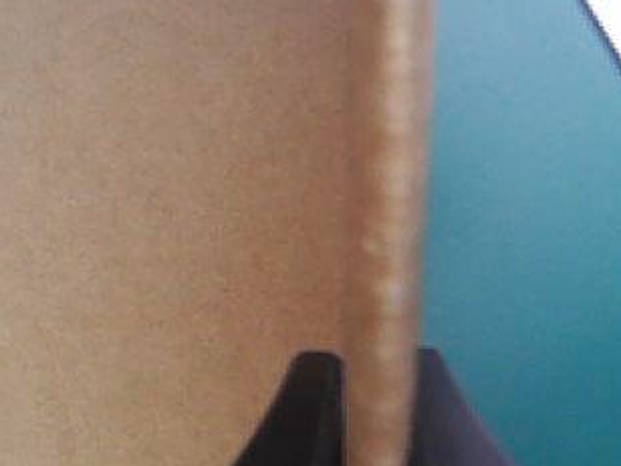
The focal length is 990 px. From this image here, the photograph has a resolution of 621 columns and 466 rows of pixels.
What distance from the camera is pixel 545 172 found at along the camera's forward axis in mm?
240

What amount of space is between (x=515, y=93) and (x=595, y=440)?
9.0 centimetres

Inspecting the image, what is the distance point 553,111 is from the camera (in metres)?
0.24

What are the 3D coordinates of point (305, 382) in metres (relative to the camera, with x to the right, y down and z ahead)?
(-0.001, 0.016, 0.110)

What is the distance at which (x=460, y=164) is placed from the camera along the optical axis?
9.39 inches

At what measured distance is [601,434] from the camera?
0.826 ft

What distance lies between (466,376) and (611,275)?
44mm

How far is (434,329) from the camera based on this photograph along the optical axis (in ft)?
0.81

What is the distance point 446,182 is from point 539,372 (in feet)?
0.17

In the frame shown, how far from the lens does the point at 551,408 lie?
0.25 meters

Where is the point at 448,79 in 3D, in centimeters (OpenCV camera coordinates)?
(3.3, -3.7, 23.5)

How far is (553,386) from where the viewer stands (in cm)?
24.9

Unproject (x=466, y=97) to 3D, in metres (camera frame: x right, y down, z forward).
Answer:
(0.037, -0.032, 0.236)

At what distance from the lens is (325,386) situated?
0.11 m

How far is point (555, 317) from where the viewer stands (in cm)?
24.6
